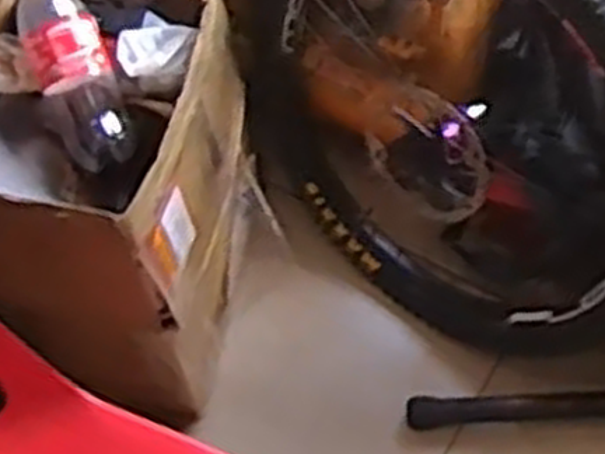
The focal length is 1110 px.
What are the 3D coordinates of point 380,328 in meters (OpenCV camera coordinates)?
(0.119, 0.155, 1.692)

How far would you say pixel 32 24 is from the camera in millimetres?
1428

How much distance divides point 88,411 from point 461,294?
690mm

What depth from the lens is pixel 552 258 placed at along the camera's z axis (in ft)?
5.195

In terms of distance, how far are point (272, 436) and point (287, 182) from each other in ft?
1.279

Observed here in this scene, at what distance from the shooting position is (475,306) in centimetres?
165.9

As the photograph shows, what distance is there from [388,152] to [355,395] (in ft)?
1.260

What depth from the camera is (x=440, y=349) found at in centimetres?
167.5

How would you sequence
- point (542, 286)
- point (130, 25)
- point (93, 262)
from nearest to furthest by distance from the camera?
1. point (93, 262)
2. point (130, 25)
3. point (542, 286)

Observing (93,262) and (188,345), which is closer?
(93,262)

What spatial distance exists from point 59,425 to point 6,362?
0.086 metres

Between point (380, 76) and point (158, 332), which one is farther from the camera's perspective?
point (380, 76)

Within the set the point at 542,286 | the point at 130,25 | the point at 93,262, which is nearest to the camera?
the point at 93,262

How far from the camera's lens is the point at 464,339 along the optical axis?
1.670 m

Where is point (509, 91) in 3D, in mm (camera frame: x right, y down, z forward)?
(296, -194, 1588)

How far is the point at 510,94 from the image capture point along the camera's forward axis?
1.588m

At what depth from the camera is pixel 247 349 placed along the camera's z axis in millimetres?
1663

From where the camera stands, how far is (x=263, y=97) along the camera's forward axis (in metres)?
1.657

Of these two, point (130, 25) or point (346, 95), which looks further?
point (346, 95)

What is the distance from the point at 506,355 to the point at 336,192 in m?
0.353

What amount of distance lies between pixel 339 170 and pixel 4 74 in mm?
520

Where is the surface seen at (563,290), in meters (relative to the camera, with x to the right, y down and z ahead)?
(0.375, 0.091, 1.589)

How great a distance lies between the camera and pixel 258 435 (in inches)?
63.48
